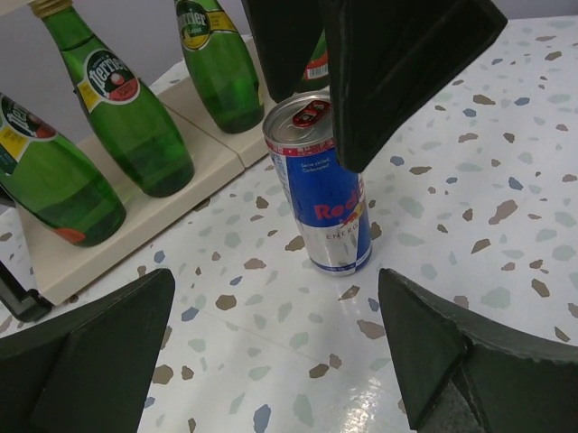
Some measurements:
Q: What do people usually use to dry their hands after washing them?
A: A towel
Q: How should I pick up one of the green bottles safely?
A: Grip it firmly around the body and lift it gently, since it looks like glass and could break if dropped.
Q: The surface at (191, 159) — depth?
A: 37 centimeters
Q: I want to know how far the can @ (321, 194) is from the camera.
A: 21 centimeters
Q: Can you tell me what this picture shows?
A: Dark gripper fingers reach over a speckled white surface with a Red Bull can and several green Perrier bottles.
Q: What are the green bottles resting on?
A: A cream-coloured rack or tray
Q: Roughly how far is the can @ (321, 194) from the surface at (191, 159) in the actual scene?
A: 21 centimeters
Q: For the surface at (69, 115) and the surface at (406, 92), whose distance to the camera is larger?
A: The surface at (69, 115)
